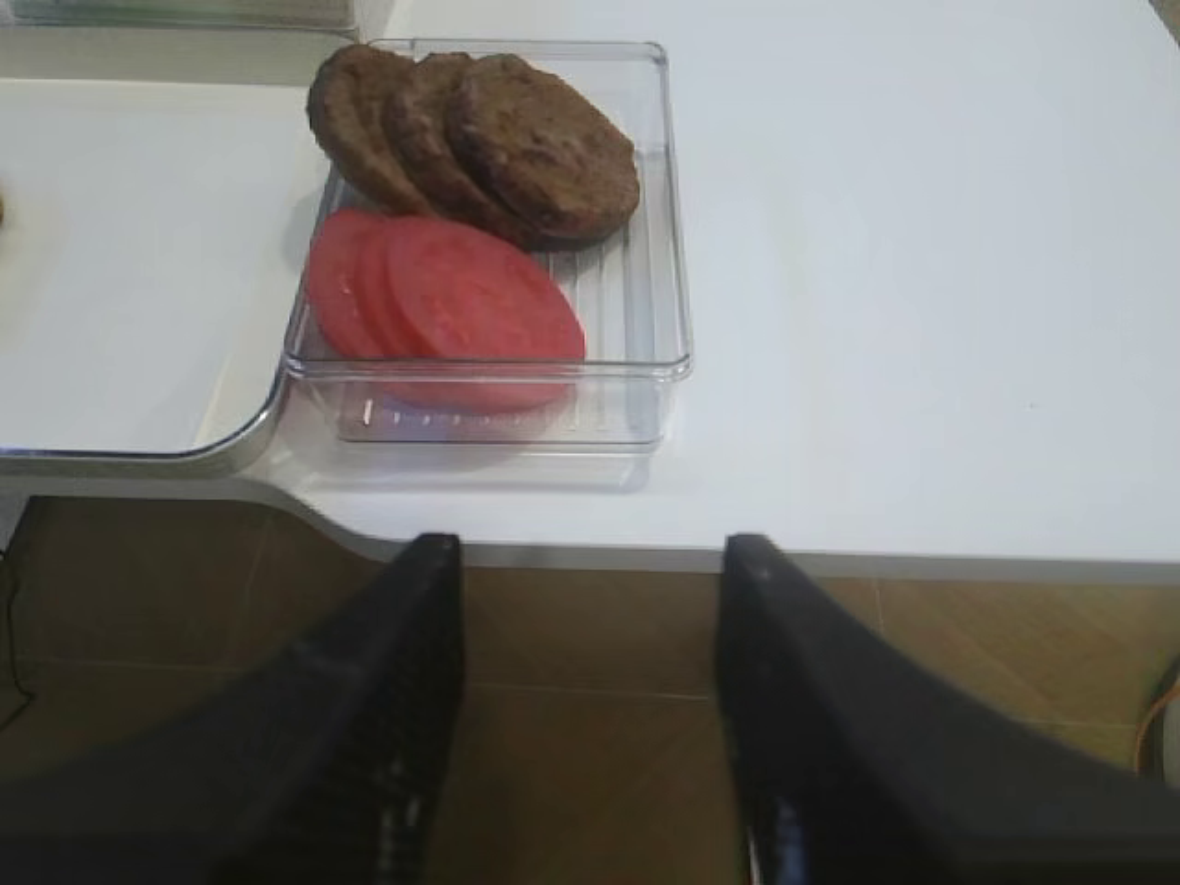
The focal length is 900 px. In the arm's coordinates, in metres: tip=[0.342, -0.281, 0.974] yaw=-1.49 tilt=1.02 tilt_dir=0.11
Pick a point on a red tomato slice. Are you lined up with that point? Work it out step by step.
Red tomato slice: at (345, 229)
Spot straight below the gripper: (613, 848)
Error right in the picture ~ -0.092 m
Error up in the picture ~ 0.191 m
Picture right, in the arm's axes = (cos(yaw), sin(yaw)) = (cos(-1.49), sin(-1.49)) = (0.081, -0.997)
Picture up, in the arm's axes = (-sin(yaw), cos(yaw)) = (0.997, 0.081)
Move = error right * picture right + error up * picture up = -0.092 * (0.081, -0.997) + 0.191 * (0.997, 0.081) = (0.183, 0.107) m
New position = tip + move = (0.342, -0.281) + (0.183, 0.107) = (0.525, -0.174) m
Distance to move = sqrt(0.183**2 + 0.107**2) = 0.212 m
Lined up (within 0.02 m)? 0.212 >= 0.02, so no
